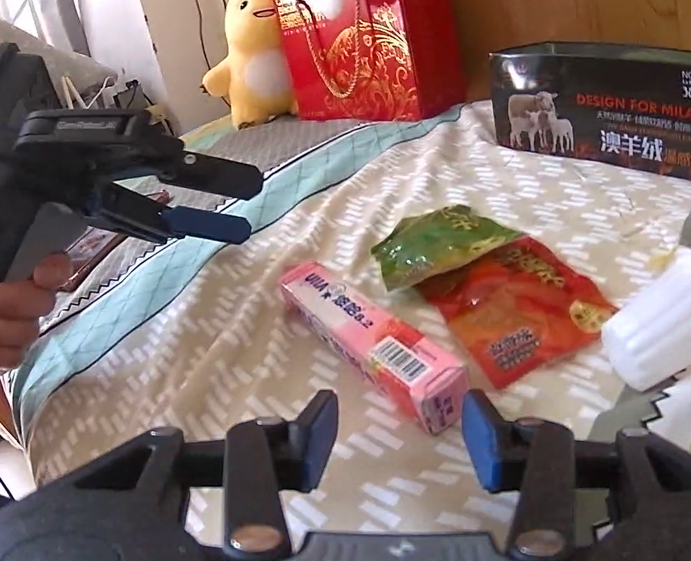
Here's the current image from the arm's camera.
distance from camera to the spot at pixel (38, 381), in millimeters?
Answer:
About 259 mm from the camera.
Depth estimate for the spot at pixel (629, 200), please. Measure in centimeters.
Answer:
The spot at pixel (629, 200) sits about 25.2 cm away.
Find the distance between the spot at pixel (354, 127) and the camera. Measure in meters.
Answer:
It's roughly 0.500 m from the lens.
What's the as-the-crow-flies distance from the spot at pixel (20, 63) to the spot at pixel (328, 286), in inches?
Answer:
About 8.6 in.
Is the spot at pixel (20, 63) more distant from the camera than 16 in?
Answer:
no
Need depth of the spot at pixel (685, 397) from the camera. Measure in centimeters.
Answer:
About 13.0 cm from the camera.
